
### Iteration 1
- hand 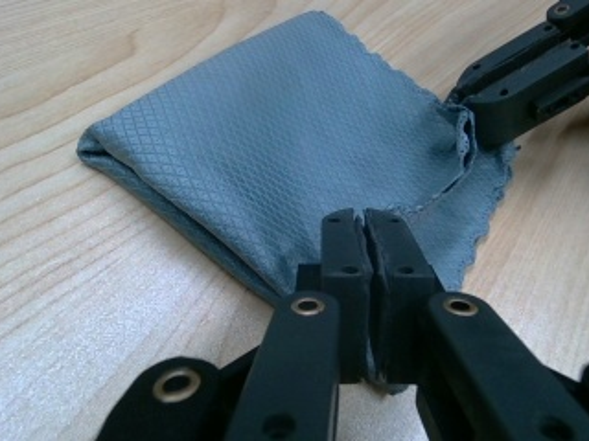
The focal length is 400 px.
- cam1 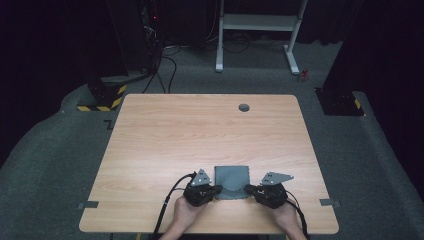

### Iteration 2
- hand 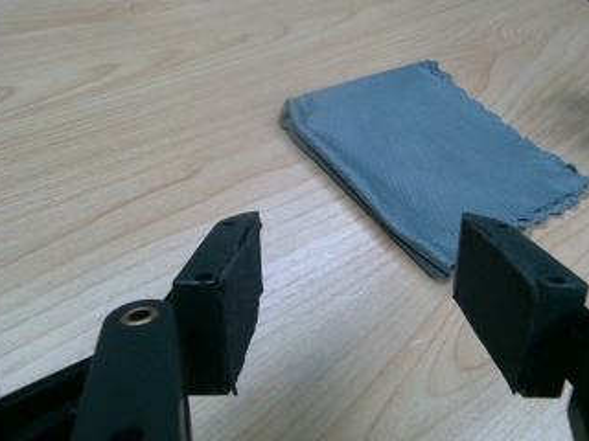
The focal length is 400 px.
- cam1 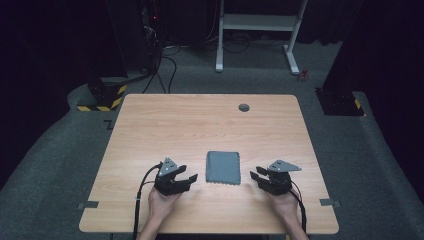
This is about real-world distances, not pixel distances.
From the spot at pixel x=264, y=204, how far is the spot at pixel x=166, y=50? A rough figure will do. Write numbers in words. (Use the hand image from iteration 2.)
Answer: Thirteen centimetres.
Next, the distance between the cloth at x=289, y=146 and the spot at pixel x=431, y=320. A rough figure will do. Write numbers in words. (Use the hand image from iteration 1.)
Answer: Eight centimetres.
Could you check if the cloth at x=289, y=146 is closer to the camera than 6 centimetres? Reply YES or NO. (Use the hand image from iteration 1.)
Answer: NO.
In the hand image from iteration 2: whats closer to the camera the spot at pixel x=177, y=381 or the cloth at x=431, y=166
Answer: The spot at pixel x=177, y=381.
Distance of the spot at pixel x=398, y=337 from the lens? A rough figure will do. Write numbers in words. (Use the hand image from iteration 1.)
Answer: Seven centimetres.
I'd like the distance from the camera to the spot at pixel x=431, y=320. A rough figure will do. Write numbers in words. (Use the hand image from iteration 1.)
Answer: Six centimetres.
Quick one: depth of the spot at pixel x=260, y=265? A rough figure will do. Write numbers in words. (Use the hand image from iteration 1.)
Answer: Ten centimetres.
